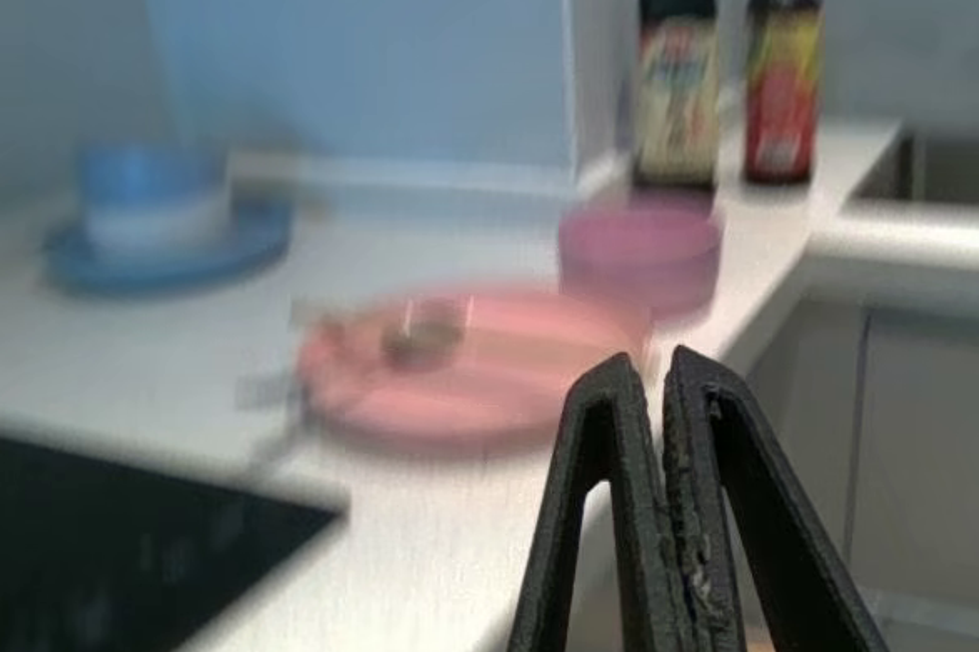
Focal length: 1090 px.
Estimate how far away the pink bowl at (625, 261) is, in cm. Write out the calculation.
Real span ≈ 10.1 cm
Endpoints: (561, 261), (719, 261)
Span in pixels = 719 - 561 = 158 px
Distance from the camera = focal length * real span / span in pixels = 1090 * 10.1 / 158 = 69.7 cm
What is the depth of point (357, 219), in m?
0.949
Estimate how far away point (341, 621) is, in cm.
43.4
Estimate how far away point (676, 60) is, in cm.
86.5
